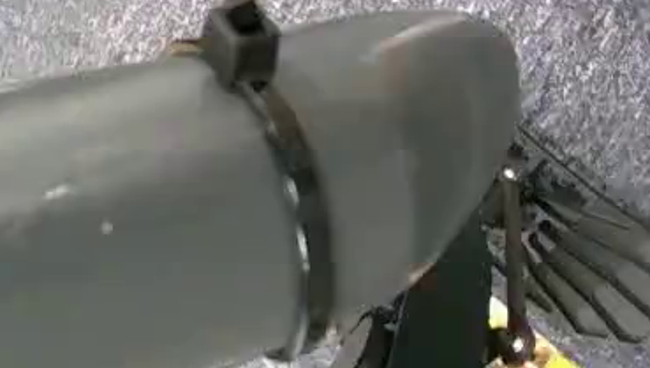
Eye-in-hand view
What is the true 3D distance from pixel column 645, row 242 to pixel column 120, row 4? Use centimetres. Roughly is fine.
around 65 centimetres
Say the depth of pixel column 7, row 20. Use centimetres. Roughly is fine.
around 111 centimetres
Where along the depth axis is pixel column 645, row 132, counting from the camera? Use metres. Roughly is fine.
around 0.59 metres
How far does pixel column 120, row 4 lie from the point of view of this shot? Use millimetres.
around 942 millimetres
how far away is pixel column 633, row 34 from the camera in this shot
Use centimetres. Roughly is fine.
around 59 centimetres
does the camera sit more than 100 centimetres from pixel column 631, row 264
no
